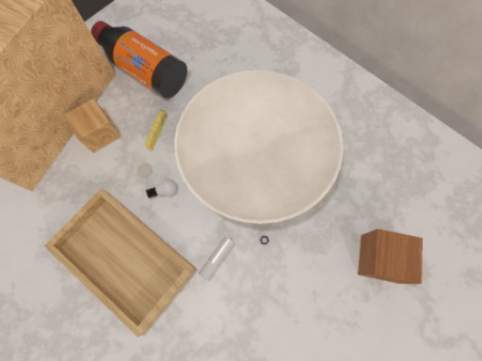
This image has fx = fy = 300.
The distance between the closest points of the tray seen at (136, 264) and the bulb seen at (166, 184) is 2.5 centimeters.
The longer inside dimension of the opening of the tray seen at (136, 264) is 12.8 centimeters.
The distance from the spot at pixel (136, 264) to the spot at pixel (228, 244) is 10.3 centimeters.
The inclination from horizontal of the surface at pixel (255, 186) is 4 degrees.
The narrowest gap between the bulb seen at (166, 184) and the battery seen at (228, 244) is 7.9 centimeters.
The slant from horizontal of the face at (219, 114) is 46 degrees.
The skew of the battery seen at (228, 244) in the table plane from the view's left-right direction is 55 degrees.
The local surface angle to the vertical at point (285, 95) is 29 degrees.
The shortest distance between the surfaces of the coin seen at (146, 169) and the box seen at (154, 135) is 1.8 centimeters.
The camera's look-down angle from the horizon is 71 degrees.
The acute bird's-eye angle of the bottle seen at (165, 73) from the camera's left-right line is 36 degrees.
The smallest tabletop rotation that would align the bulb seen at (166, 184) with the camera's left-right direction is 20 degrees.
